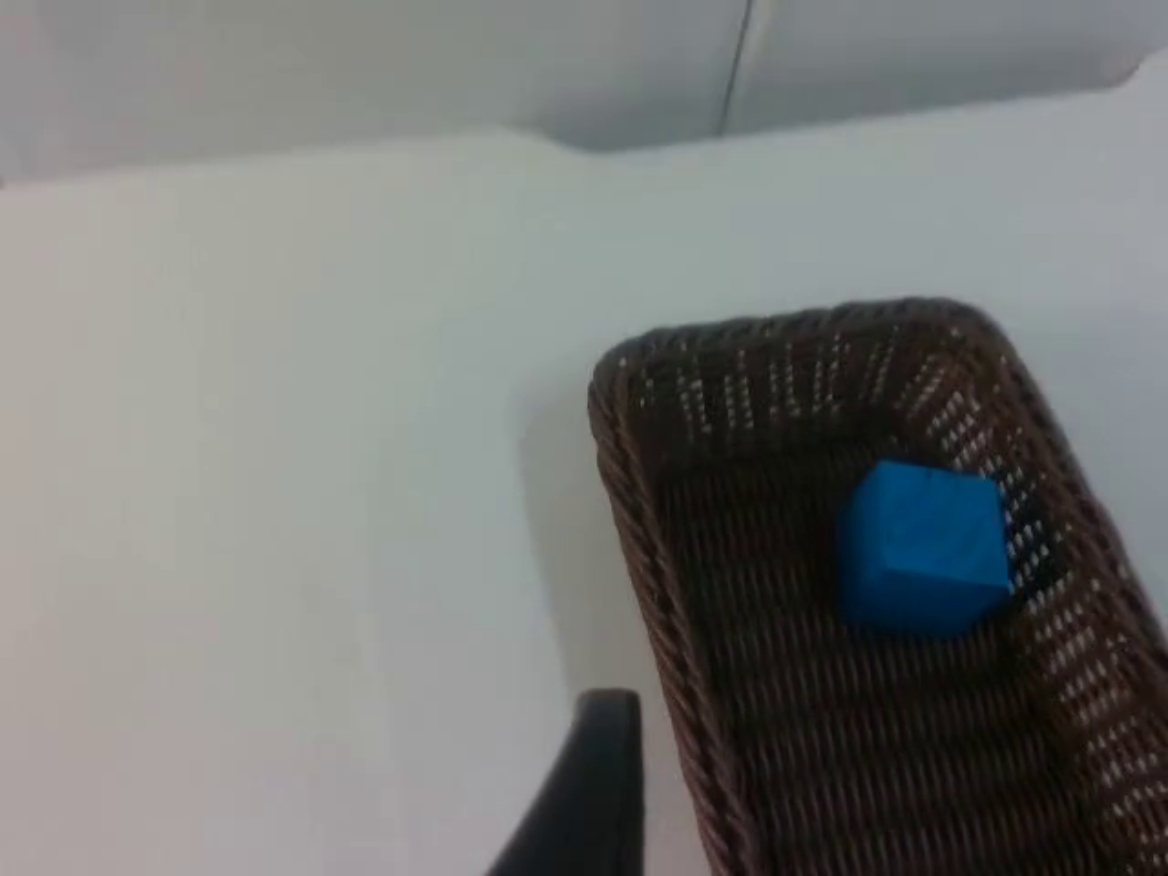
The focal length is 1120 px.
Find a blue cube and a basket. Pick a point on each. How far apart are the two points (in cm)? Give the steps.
Blue cube: at (922, 544), depth ≈ 43.2 cm
Basket: at (630, 477), depth ≈ 43.4 cm
Offset in the image plane ≈ 11.5 cm
Depth offset = 43.4 - 43.2 = 0.2 cm
Straight-line distance = √(offset in the image plane² + depth offset²) = √(11.5² + 0.2²) = 11.5 cm
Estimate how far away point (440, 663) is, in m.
0.46
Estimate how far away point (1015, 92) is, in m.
0.73
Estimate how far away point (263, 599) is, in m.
0.47
